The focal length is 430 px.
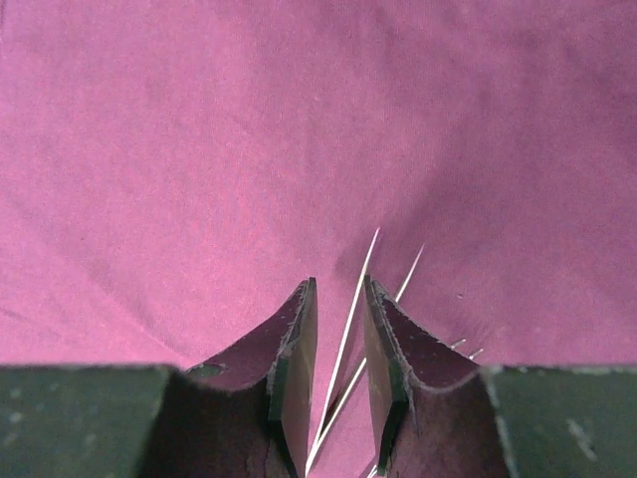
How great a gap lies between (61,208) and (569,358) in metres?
0.21

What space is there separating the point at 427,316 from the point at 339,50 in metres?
0.10

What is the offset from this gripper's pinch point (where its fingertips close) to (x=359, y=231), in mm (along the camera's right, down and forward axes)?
(8, -20, 9)

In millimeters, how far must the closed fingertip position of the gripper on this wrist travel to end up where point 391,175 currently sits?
43

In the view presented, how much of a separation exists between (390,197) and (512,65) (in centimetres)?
5.6

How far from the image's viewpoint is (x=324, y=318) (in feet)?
0.57

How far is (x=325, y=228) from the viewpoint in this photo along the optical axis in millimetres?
160

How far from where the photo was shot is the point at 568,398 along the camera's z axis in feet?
0.10

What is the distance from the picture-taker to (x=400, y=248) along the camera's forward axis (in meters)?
0.16

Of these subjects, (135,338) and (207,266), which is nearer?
(207,266)

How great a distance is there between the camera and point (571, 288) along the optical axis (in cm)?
15.0

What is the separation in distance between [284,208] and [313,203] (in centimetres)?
1.1

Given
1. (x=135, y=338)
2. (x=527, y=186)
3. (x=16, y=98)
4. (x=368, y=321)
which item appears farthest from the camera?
(x=135, y=338)

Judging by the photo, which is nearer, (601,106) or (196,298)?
(601,106)

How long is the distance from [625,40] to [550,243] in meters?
0.07

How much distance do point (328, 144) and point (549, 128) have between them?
0.236 ft

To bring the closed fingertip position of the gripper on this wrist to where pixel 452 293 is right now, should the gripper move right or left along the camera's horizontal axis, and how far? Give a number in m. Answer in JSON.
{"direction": "right", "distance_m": 0.043}

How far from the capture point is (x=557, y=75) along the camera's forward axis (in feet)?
0.42

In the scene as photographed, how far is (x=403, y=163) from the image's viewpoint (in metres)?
0.15

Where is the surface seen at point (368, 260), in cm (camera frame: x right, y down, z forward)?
(1.9, 0.8, 16.1)

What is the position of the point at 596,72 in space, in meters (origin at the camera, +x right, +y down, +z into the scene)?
(0.084, -0.051, 0.125)

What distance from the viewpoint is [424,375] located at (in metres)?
0.07

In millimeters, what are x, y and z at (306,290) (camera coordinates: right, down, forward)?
(-4, 16, 133)

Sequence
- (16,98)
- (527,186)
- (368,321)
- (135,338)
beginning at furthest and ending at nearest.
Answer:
1. (135,338)
2. (16,98)
3. (527,186)
4. (368,321)

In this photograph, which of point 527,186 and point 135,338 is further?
point 135,338

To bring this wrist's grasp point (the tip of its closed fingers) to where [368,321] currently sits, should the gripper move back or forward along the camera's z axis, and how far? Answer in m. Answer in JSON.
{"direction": "back", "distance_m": 0.030}

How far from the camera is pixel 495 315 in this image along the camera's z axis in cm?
16.0
